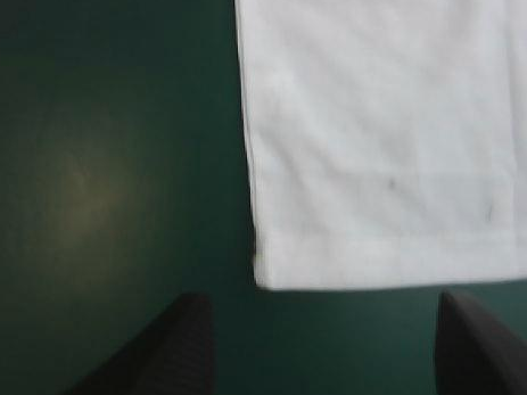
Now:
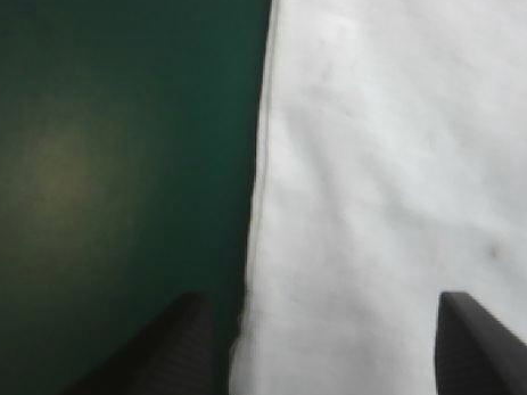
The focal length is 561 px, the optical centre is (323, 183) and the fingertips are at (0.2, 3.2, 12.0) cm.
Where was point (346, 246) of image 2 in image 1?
[307, 196]
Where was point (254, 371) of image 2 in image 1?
[267, 269]
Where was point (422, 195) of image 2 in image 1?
[345, 161]
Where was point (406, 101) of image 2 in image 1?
[327, 111]
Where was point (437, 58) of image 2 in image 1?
[340, 83]
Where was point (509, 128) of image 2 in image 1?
[388, 115]
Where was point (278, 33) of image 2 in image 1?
[246, 89]
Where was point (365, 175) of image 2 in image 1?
[311, 156]
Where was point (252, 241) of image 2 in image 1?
[253, 203]
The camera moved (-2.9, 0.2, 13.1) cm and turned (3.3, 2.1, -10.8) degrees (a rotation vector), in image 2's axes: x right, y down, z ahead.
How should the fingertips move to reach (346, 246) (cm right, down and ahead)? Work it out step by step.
Same point in image 1: (307, 196)
Lens distortion: small
Without the rotation = (307, 196) rotated by (-3.3, -2.1, 10.8) degrees = (281, 223)
Parallax in x = 281 − 346 = -65 px
Pixels from centre = 281 − 323 = -42 px
Depth = (focal length × move right − pixels from centre × move ahead) / parallax = (561 × (-2.9) − (-42) × 13.1) / (-65) = (-1626.9 − (-550.2)) / (-65) = -1076.7 / (-65) = 16.6 cm
Right of the camera = (x − centre x) × depth / focal length = (346 − 323) × 16.6 / 561 = 0.7 cm
Down from the camera = (y − centre y) × depth / focal length = (246 − 183) × 16.6 / 561 = 1.9 cm
From the fingertips = (right, down, depth) − fingertips = (0.7, 1.9, 16.6) − (0.2, 3.2, 12.0) = (0.5, -1.3, 4.6) cm
If I closed now, would that point be between the fingertips? no
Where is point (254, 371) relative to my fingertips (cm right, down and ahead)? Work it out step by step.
Same point in image 1: (267, 269)
Lens distortion: small
Without the rotation = (267, 269) rotated by (-3.3, -2.1, 10.8) degrees = (227, 289)
Parallax in y = 289 − 371 = -82 px
Pixels from centre = 289 − 183 = 106 px
Depth = (focal length × move down − pixels from centre × move ahead) / parallax = (561 × 0.2 − 106 × 13.1) / (-82) = (112.2 − 1388.6) / (-82) = -1276.4 / (-82) = 15.6 cm
Right of the camera = (x − centre x) × depth / focal length = (254 − 323) × 15.6 / 561 = -1.9 cm
Down from the camera = (y − centre y) × depth / focal length = (371 − 183) × 15.6 / 561 = 5.2 cm
From the fingertips = (right, down, depth) − fingertips = (-1.9, 5.2, 15.6) − (0.2, 3.2, 12.0) = (-2.1, 2.0, 3.6) cm
If I closed now, would that point be between the fingertips? no
